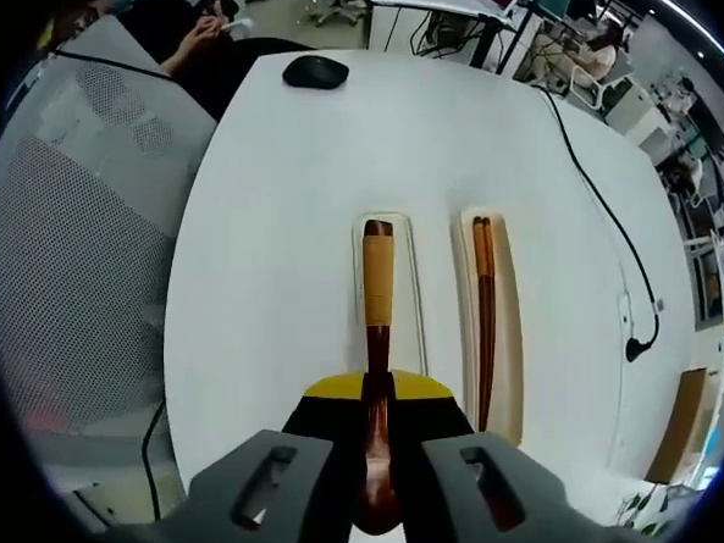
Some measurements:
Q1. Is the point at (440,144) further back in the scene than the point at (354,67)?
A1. No.

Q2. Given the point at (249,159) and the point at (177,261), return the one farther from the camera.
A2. The point at (249,159).

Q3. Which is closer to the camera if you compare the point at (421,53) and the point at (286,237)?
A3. The point at (286,237).

